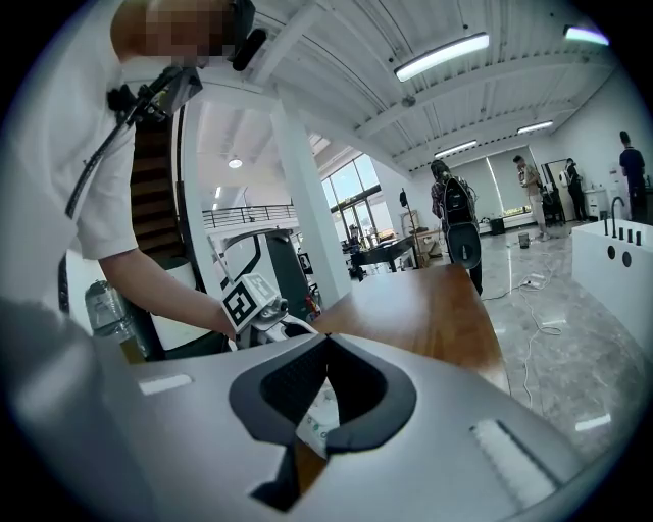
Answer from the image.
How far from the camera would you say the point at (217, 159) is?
4.36 m.
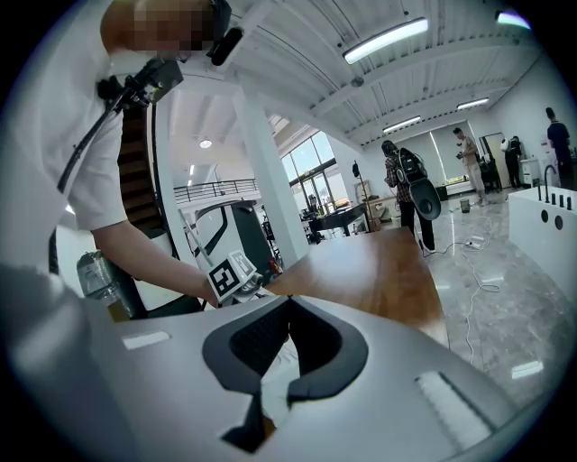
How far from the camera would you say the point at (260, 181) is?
1.29 m.
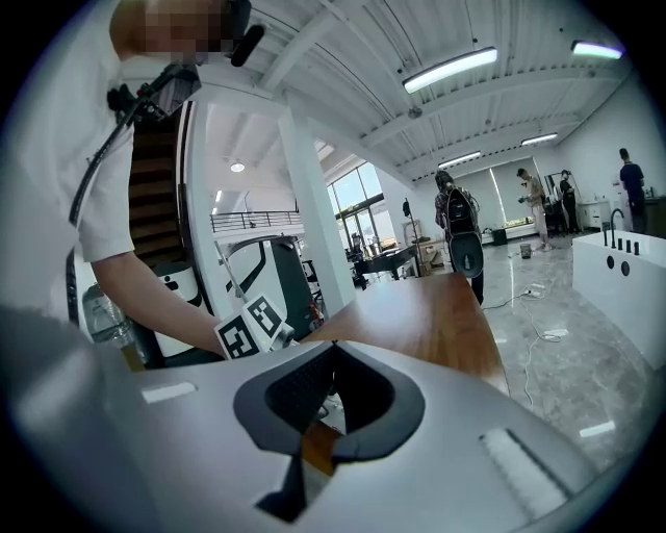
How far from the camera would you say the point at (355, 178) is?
6.45 m.
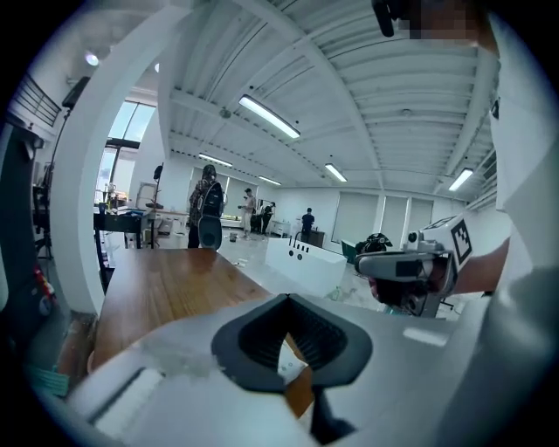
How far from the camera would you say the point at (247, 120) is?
2.22 m.
